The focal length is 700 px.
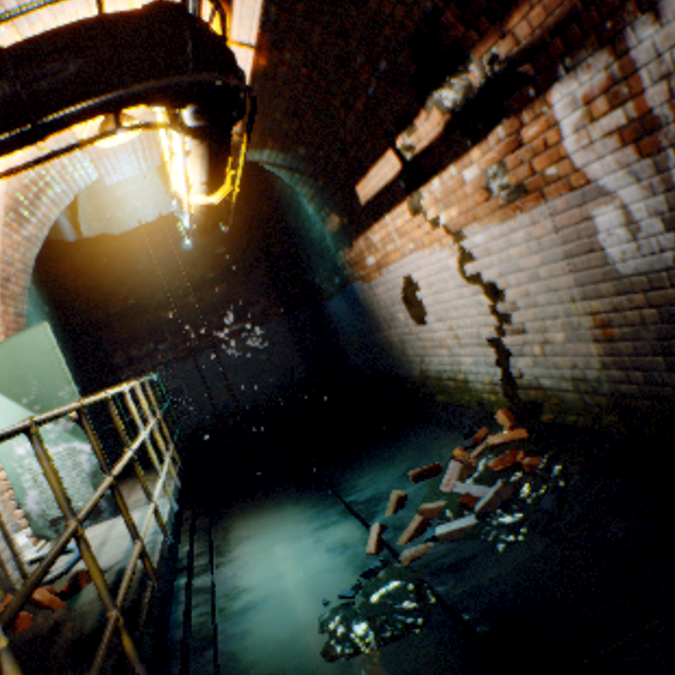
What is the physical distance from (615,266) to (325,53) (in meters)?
3.03

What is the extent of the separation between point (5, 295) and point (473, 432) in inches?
218

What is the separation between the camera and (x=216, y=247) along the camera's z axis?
14.0 metres

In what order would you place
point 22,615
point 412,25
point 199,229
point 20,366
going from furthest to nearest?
point 199,229 → point 20,366 → point 412,25 → point 22,615

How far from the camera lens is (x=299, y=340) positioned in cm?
1422

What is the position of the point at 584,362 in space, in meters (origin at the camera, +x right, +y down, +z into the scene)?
(1.61, 0.22, 4.97)

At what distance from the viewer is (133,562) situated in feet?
12.2

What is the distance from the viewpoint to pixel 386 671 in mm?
4088

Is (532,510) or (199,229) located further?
(199,229)

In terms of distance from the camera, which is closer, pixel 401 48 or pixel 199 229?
pixel 401 48

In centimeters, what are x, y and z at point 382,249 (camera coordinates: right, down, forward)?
(44, -91, 822)

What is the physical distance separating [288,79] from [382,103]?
3.73ft

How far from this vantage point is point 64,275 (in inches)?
524

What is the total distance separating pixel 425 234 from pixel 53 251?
29.7 feet

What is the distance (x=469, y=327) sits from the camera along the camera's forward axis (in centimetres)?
668

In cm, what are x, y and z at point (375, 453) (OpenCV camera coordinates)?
(46, 157, 910)

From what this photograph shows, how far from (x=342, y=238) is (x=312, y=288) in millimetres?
3759

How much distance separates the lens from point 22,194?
7.52 m

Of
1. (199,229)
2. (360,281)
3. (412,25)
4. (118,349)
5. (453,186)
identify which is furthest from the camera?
(118,349)

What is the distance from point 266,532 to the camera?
26.2ft

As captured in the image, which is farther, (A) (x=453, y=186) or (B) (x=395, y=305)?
(B) (x=395, y=305)

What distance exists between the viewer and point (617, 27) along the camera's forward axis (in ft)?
11.9

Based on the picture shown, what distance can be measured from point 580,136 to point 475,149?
1172 mm
